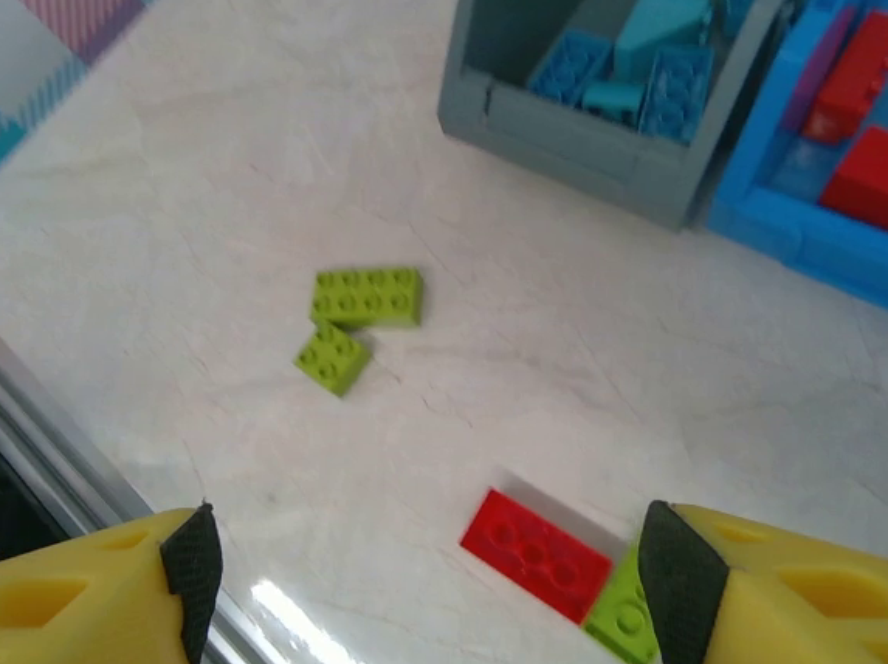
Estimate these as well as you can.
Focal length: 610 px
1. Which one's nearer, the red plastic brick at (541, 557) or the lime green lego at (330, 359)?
red plastic brick
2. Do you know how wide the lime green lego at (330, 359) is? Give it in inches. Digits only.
1.4
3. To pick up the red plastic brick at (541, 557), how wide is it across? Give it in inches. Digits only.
1.2
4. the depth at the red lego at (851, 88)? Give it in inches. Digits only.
12.0
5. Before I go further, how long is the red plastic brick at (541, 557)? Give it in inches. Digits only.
2.4
